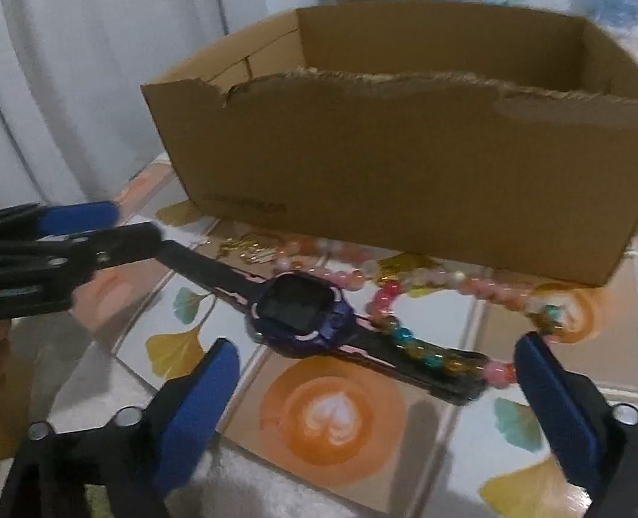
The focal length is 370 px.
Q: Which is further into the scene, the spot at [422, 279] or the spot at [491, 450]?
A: The spot at [422, 279] sits farther back.
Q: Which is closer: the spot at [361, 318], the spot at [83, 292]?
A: The spot at [361, 318] is in front.
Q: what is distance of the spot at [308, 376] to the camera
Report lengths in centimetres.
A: 15 cm from the camera.
